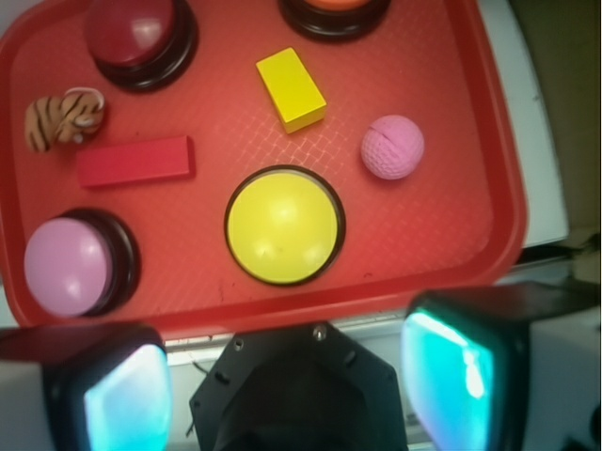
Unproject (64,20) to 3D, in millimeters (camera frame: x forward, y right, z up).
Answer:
(252, -200, 189)

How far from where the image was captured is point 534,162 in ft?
0.742

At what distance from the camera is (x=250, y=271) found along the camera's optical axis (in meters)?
0.207

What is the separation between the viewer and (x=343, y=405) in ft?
0.593

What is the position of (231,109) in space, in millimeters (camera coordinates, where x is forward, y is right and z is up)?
(237, -42, 93)

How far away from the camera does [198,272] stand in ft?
0.793

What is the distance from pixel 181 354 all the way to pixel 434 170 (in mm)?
244

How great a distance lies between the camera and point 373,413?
207 millimetres

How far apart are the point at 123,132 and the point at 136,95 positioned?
0.032 metres

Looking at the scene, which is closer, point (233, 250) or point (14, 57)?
point (233, 250)

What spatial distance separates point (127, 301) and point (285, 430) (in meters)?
0.163

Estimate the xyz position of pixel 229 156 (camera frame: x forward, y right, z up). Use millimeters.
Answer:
(238, -43, 56)

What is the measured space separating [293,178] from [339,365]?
0.133 metres

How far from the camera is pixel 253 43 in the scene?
0.236 meters

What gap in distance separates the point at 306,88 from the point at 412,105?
0.272ft

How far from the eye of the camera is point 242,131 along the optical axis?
23.7 cm

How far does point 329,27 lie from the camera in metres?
0.221

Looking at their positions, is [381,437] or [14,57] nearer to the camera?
[381,437]

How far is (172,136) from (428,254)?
216 millimetres

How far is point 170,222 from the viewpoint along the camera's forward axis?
242 mm
